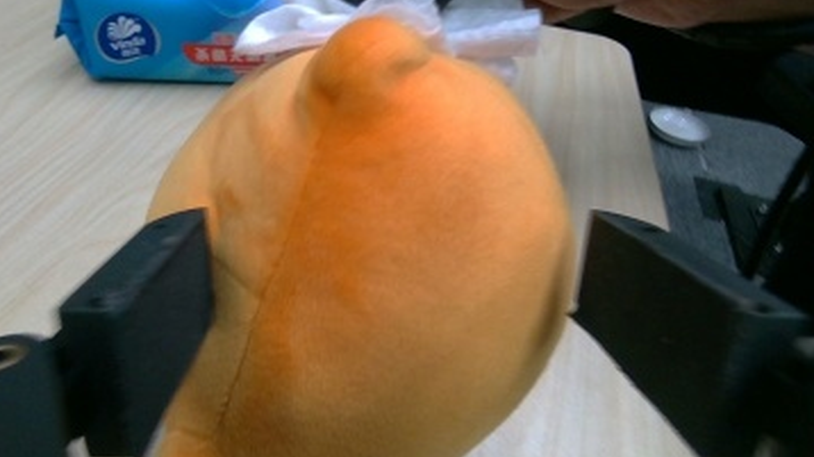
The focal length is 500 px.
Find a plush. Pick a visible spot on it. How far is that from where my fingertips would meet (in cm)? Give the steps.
Where the fingertips would meet: at (394, 237), depth ≈ 11.4 cm
Plush: at (364, 167), depth ≈ 8.1 cm
Ahead = object depth - fingertip depth = 8.1 - 11.4 = -3.3 cm
Right of the fingertips ≈ -0.8 cm
Down from the fingertips ≈ -1.4 cm
Straight-line distance = sqrt(ahead^2 + right^2 + down^2) = sqrt((-3.3)^2 + (-0.8)^2 + (-1.4)^2) = 3.7 cm
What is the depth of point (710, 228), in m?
1.176
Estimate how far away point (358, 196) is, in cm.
8.1
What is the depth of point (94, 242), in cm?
21.2
